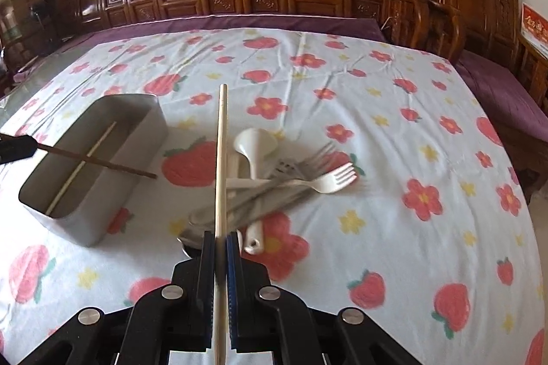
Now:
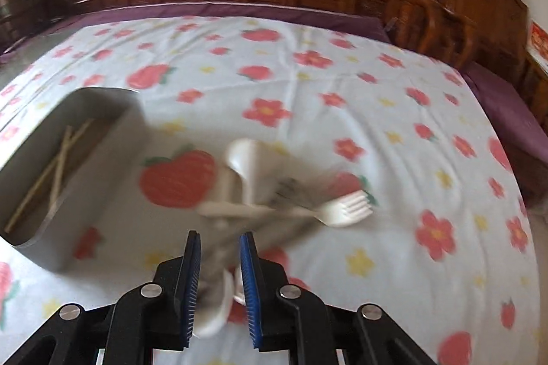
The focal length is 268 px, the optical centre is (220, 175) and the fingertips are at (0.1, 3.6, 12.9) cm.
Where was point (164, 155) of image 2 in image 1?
[181, 147]
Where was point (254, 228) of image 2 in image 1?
[259, 195]
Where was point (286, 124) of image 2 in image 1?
[284, 116]
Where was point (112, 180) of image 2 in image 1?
[138, 167]
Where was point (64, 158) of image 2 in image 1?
[94, 155]
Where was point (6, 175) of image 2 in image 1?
[42, 171]
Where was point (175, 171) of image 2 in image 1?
[192, 158]
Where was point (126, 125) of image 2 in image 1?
[147, 124]
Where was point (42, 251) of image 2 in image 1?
[80, 223]
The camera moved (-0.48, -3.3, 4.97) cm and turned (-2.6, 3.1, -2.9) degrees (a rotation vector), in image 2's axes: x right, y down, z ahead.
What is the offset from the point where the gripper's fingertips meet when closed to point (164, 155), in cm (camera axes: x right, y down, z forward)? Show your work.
Same point in image 1: (181, 147)
Lens distortion: small
With the camera's turn undone = (181, 147) rotated by (2.6, -3.1, 2.9) degrees = (168, 132)
Parallax in y = 132 − 155 = -23 px
Pixels from centre = 132 − 175 = -43 px
Depth = (focal length × move down − pixels from centre × move ahead) / parallax = (268 × (-3.3) − (-43) × 4.97) / (-23) = (-884.4 − (-213.71)) / (-23) = -670.69 / (-23) = 29.2 cm
Right of the camera = (x − centre x) × depth / focal length = (164 − 220) × 29.2 / 268 = -6.1 cm
Down from the camera = (y − centre y) × depth / focal length = (155 − 175) × 29.2 / 268 = -2.2 cm
Offset = (right, down, depth) − fingertips = (-6.1, -2.2, 29.2) − (0.1, 3.6, 12.9) = (-6.2, -5.8, 16.3) cm
Would closing now pinch that exact spot? no
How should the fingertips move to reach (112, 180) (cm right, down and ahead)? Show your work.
Same point in image 1: (138, 167)
Lens distortion: small
With the camera's turn undone = (138, 167) rotated by (2.6, -3.1, 2.9) degrees = (122, 150)
Parallax in y = 150 − 180 = -30 px
Pixels from centre = 150 − 175 = -25 px
Depth = (focal length × move down − pixels from centre × move ahead) / parallax = (268 × (-3.3) − (-25) × 4.97) / (-30) = (-884.4 − (-124.25)) / (-30) = -760.15 / (-30) = 25.3 cm
Right of the camera ≈ -10.8 cm
Down from the camera ≈ 0.5 cm
Offset = (right, down, depth) − fingertips = (-10.8, 0.5, 25.3) − (0.1, 3.6, 12.9) = (-10.9, -3.1, 12.4) cm
Would closing now pinch that exact spot? no
